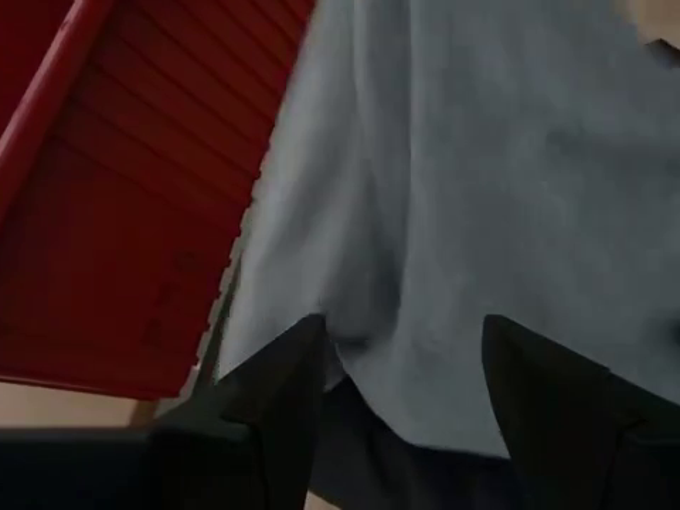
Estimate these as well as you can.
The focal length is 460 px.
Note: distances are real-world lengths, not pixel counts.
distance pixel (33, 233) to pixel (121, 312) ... 3.4 inches.
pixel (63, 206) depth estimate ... 12.6 inches.
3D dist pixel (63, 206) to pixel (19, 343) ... 3.8 inches.
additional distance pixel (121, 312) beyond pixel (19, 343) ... 1.9 inches.
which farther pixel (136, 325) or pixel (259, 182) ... Pixel (259, 182).
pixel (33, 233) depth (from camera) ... 12.2 inches.
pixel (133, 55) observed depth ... 13.7 inches.
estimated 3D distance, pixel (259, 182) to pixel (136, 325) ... 7.1 inches.
